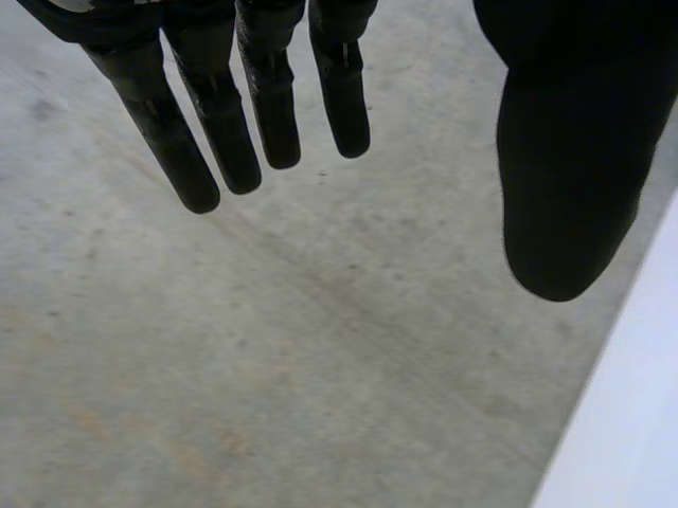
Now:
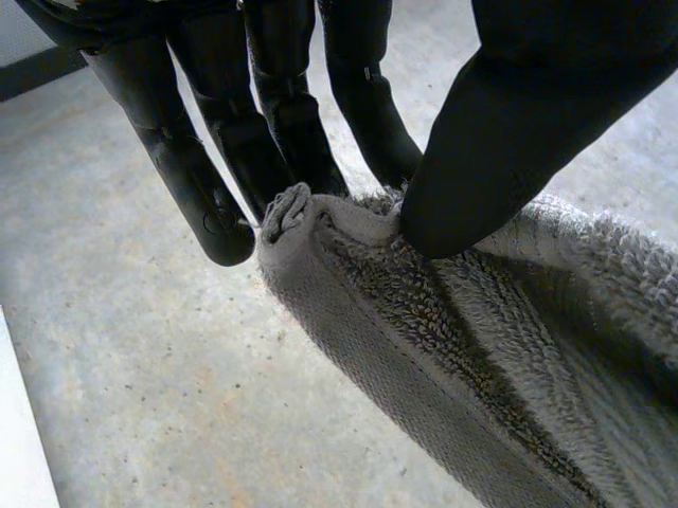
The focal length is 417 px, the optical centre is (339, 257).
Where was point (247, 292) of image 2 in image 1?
[40, 217]
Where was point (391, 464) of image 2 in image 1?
[228, 340]
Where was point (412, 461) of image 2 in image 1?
[247, 332]
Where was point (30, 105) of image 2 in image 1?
out of view
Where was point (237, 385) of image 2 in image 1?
[53, 313]
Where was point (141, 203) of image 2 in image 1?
out of view
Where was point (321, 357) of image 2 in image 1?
[140, 263]
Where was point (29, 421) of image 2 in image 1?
out of view
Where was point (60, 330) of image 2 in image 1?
out of view
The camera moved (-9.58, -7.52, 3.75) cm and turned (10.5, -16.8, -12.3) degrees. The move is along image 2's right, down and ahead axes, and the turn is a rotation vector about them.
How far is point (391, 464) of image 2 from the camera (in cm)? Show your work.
In image 1: (228, 340)
Lens distortion: small
Corrected for the turn = (228, 340) rotated by (-10.5, 16.8, 12.3) degrees = (326, 405)
Shift in x = 326 − 391 = -65 px
Pixels from centre = 326 − 339 = -13 px
Depth = (focal length × move right − pixels from centre × move ahead) ÷ shift = (417 × (-9.58) − (-13) × 3.75) ÷ (-65) = (-3994.86 − (-48.75)) ÷ (-65) = -3946.11 ÷ (-65) = 60.7 cm
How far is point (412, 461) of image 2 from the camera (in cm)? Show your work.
In image 1: (247, 332)
Lens distortion: small
Corrected for the turn = (247, 332) rotated by (-10.5, 16.8, 12.3) degrees = (346, 402)
Shift in x = 346 − 412 = -66 px
Pixels from centre = 346 − 339 = 7 px
Depth = (focal length × move right − pixels from centre × move ahead) ÷ shift = (417 × (-9.58) − 7 × 3.75) ÷ (-66) = (-3994.86 − 26.25) ÷ (-66) = -4021.11 ÷ (-66) = 60.9 cm
